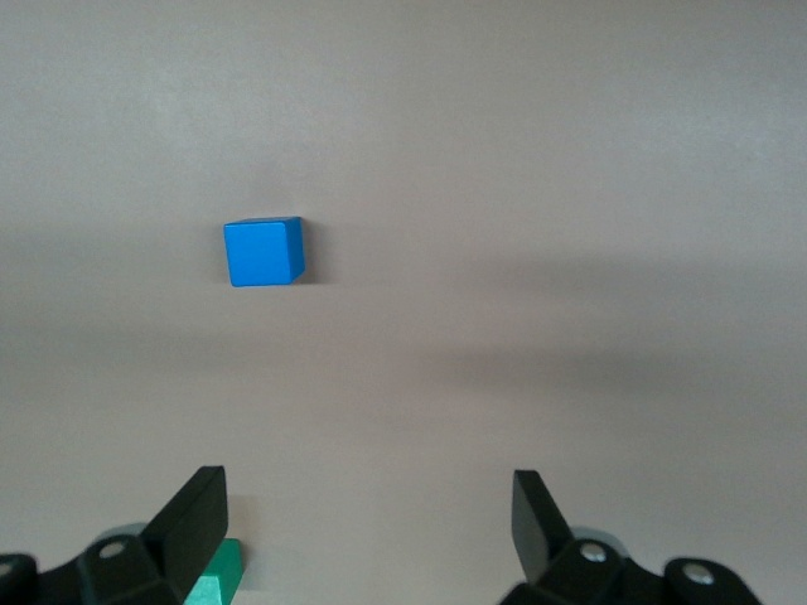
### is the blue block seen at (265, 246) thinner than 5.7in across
Yes.

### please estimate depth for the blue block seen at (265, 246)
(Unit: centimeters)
37.1cm.

